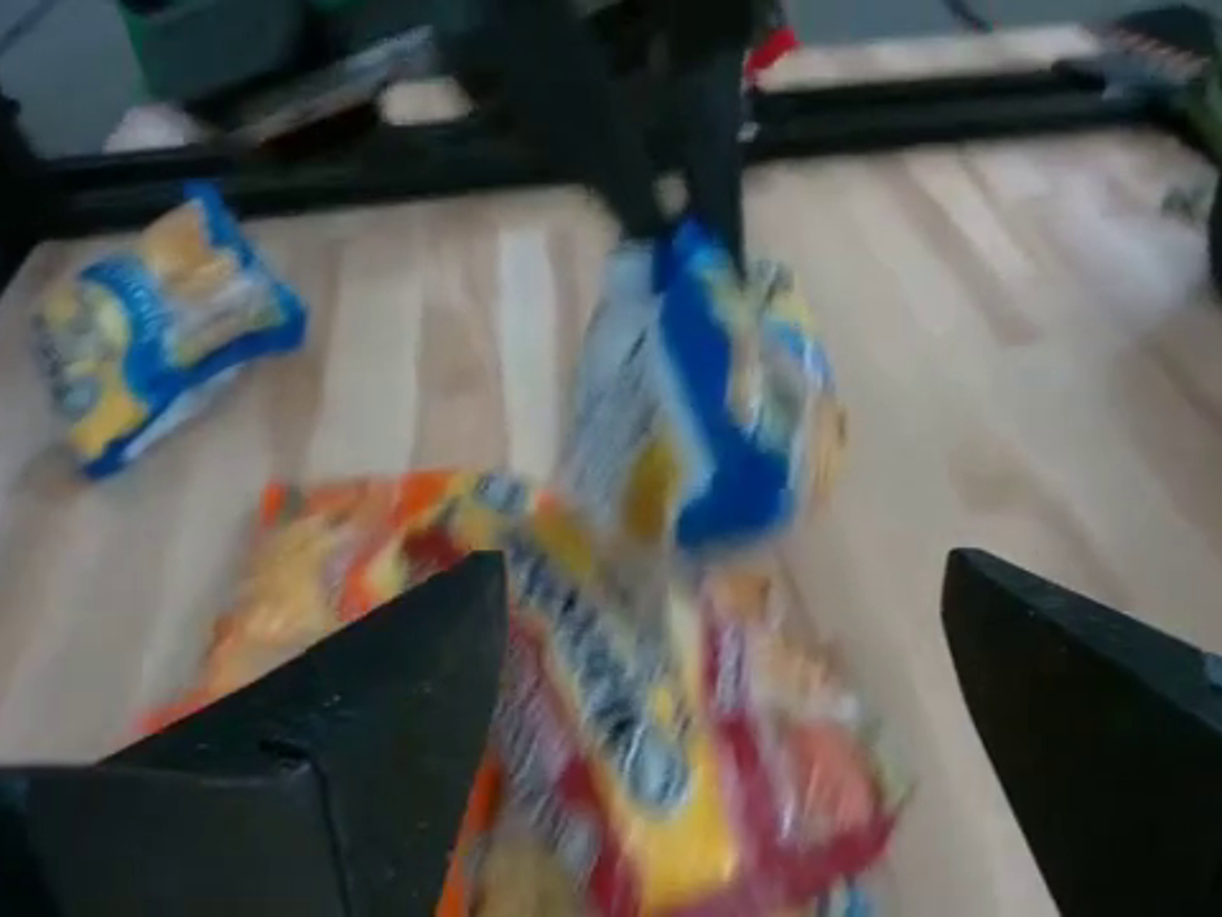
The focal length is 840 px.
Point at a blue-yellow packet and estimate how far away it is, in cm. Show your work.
Pixel: (176, 309)
Edge pixels: (54, 396), (258, 256)
Size in pixels = sqrt((258 - 54)^2 + (396 - 256)^2) = 247 px
Real size ≈ 10.7 cm
Distance from the camera = focal length * real size / size in pixels = 840 * 10.7 / 247 = 36.4 cm
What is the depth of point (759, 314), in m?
0.170
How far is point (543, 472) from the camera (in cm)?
34.8
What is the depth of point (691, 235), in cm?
17.1
